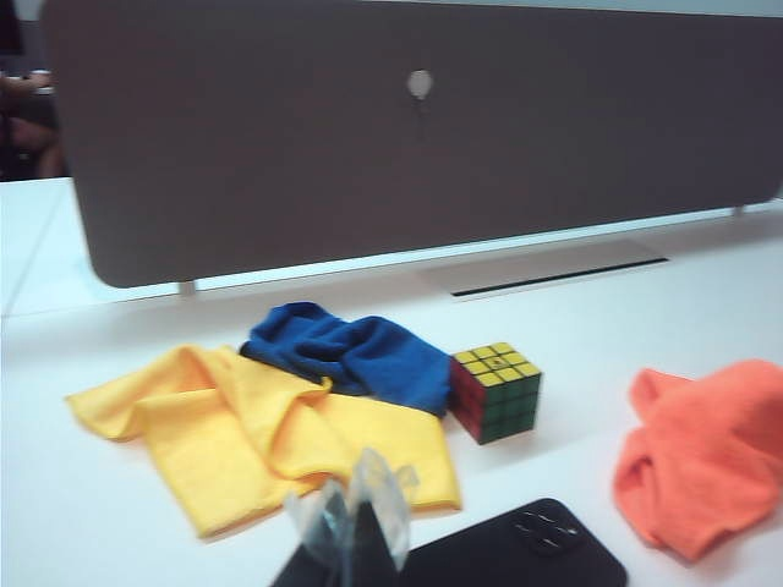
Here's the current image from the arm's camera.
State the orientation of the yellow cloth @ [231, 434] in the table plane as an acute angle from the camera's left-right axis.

19 degrees.

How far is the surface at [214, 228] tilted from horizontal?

89 degrees.

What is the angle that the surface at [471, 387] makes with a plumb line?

4 degrees.

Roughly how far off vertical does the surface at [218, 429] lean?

83 degrees.

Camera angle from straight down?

65 degrees.

